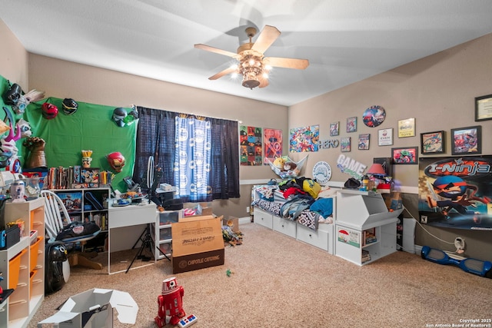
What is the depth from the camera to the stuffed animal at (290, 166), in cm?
440.6
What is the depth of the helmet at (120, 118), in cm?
295.3
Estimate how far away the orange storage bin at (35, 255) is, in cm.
179.4
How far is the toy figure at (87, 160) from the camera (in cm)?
274.4
